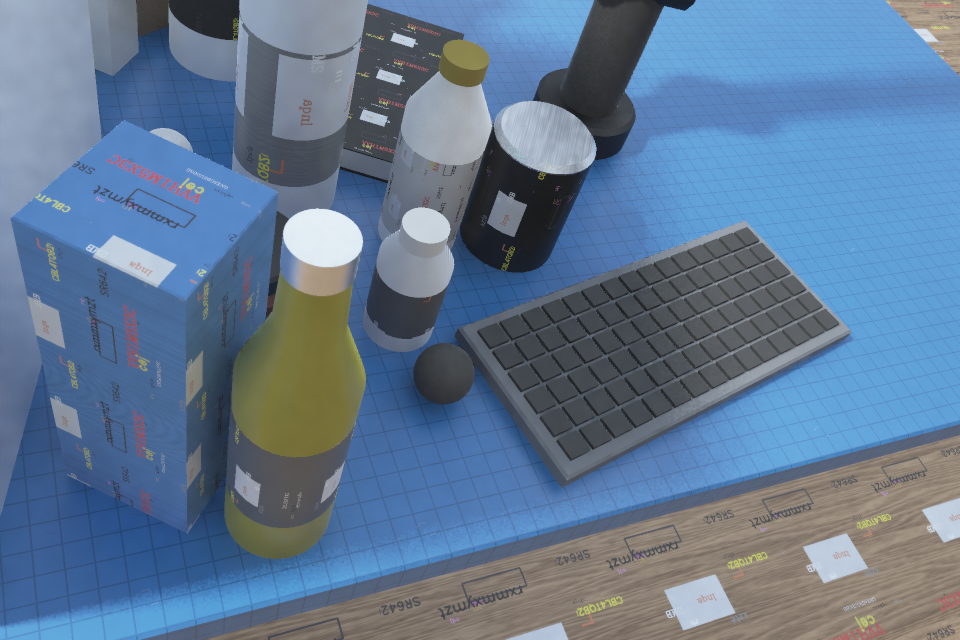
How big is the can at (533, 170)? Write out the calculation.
Physical span ~ 12.6 cm
Opposite edges: (500, 270), (555, 105)
Span in pixels = sqrt((555 - 500)**2 + (270 - 105)**2) = 174 px
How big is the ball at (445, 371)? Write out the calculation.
Physical span ~ 3.9 cm
Opposite edges: (422, 395), (465, 352)
Span in pixels = sqrt((465 - 422)**2 + (395 - 352)**2) = 61 px
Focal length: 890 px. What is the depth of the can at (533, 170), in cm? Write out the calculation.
Depth = focal length * physical span / span in pixels = 890 * 12.6 / 174 = 64.4 cm
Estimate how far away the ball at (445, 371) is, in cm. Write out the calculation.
Depth = focal length * physical span / span in pixels = 890 * 3.9 / 61 = 56.9 cm
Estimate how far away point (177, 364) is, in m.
0.368
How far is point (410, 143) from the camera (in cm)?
58.4
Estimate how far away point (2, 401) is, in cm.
45.4
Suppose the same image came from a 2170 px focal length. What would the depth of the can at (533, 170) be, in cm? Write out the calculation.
Depth = focal length * physical span / span in pixels = 2170 * 12.6 / 174 = 157.1 cm
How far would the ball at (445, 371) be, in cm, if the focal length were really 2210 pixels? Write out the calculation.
Depth = focal length * physical span / span in pixels = 2210 * 3.9 / 61 = 141.3 cm
